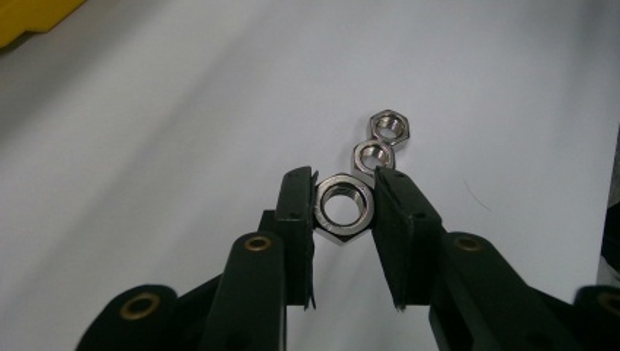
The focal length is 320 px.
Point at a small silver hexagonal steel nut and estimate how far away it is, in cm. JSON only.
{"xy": [388, 125], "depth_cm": 17.1}
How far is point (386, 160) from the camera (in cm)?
16.0
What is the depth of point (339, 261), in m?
0.147
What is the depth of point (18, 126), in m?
0.173
